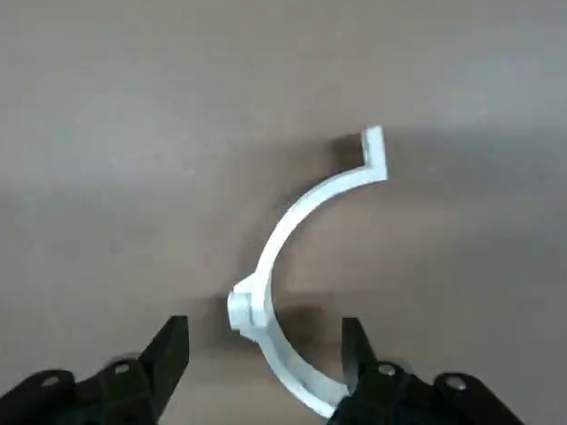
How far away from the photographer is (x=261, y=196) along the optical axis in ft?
0.544

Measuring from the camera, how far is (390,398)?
0.087 metres

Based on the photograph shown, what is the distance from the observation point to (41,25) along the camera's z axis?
15.8 centimetres

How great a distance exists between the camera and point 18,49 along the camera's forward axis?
0.161 metres

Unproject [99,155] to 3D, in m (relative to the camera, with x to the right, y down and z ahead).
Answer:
(-0.087, -0.027, 0.167)

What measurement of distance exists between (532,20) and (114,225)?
0.209m

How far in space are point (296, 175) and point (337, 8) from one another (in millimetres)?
74

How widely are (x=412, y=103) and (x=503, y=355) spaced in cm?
13.2

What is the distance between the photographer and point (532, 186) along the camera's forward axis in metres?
0.159

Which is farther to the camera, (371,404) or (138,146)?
(138,146)

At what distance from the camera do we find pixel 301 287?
0.172m

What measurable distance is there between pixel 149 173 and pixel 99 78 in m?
0.048

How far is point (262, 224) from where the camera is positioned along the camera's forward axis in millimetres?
168

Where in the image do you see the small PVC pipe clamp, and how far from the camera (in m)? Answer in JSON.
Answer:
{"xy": [268, 256], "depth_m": 0.152}

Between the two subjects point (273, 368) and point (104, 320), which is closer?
point (273, 368)

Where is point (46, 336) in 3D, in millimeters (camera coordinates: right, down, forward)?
(-124, 65, 183)

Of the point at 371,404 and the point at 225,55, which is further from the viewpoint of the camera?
the point at 225,55

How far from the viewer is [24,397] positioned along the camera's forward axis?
0.296ft
